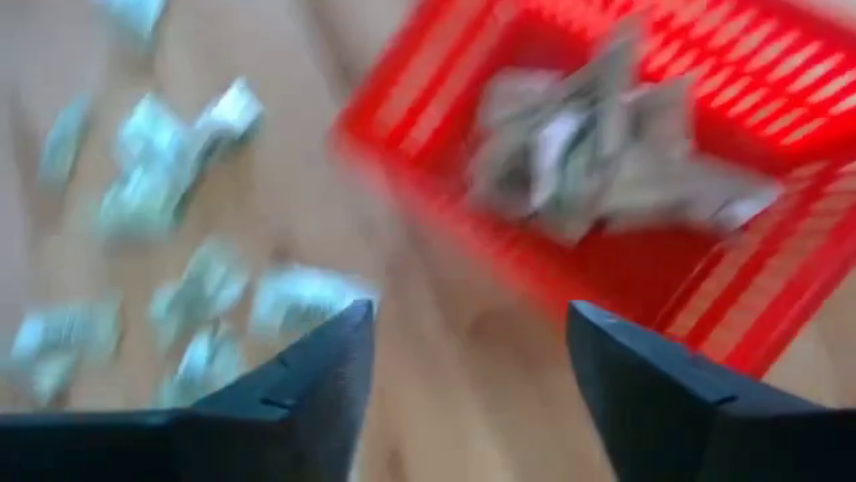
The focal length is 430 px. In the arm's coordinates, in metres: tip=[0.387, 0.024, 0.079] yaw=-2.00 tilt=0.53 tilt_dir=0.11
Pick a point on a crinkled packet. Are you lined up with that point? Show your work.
Crinkled packet: at (304, 293)
Where the gripper would land: (514, 303)
Gap right in the picture ≈ -0.101 m
Gap up in the picture ≈ 0.002 m
Picture right, in the arm's axes = (cos(yaw), sin(yaw)) = (cos(-2.00), sin(-2.00)) = (-0.416, -0.909)
Picture up, in the arm's axes = (-sin(yaw), cos(yaw)) = (0.909, -0.416)
Move = gap right * picture right + gap up * picture up = -0.101 * (-0.416, -0.909) + 0.002 * (0.909, -0.416) = (0.044, 0.091) m
Target = tip + move = (0.387, 0.024) + (0.044, 0.091) = (0.431, 0.115) m
Length of the move = sqrt(0.044^2 + 0.091^2) = 0.101 m
Lined up (within 0.02 m)? 0.101 >= 0.02, so no
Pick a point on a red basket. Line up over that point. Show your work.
Red basket: at (729, 293)
Where the gripper would land: (514, 303)
Gap right in the picture ≈ 0.076 m
Gap up in the picture ≈ 0.005 m
Picture right, in the arm's axes = (cos(yaw), sin(yaw)) = (cos(-2.00), sin(-2.00)) = (-0.416, -0.909)
Picture up, in the arm's axes = (-sin(yaw), cos(yaw)) = (0.909, -0.416)
Move = gap right * picture right + gap up * picture up = 0.076 * (-0.416, -0.909) + 0.005 * (0.909, -0.416) = (-0.027, -0.071) m
Target = tip + move = (0.387, 0.024) + (-0.027, -0.071) = (0.360, -0.047) m
Length of the move = sqrt((-0.027)^2 + (-0.071)^2) = 0.076 m
Lined up before moving (within 0.02 m)? 0.076 >= 0.02, so no
